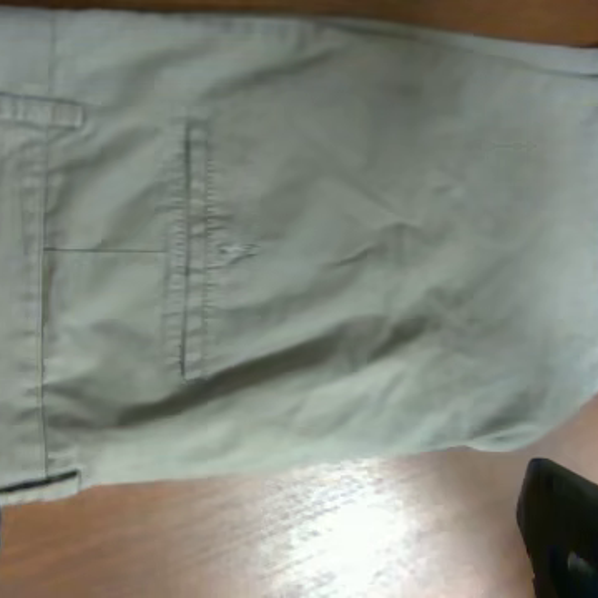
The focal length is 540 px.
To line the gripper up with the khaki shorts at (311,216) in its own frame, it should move 3.1 cm right and 3.0 cm down.
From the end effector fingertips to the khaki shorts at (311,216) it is 26.2 cm.
